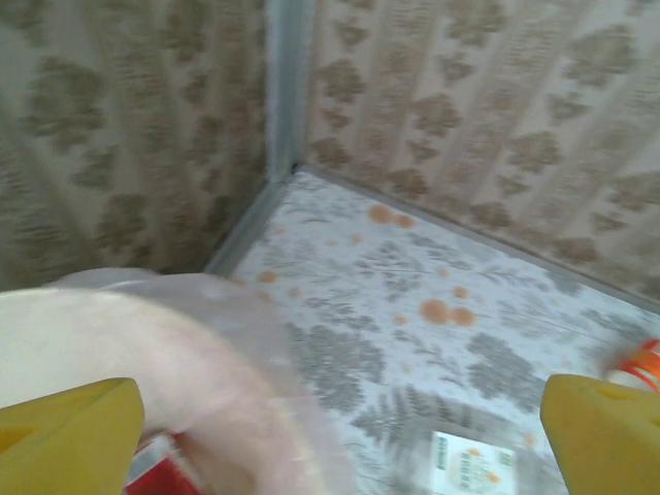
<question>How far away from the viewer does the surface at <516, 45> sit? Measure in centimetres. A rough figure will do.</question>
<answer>Looks like 45 cm.</answer>
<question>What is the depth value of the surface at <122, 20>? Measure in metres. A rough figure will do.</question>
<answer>Roughly 0.30 m from the viewpoint.</answer>
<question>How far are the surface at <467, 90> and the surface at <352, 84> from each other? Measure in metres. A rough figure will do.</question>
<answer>They're about 0.16 m apart.</answer>
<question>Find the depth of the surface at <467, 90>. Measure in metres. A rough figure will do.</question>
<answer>Its depth is about 0.51 m.</answer>
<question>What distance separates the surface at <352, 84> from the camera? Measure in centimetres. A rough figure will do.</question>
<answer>Maybe 57 cm.</answer>
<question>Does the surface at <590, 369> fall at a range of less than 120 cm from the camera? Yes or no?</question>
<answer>Yes</answer>
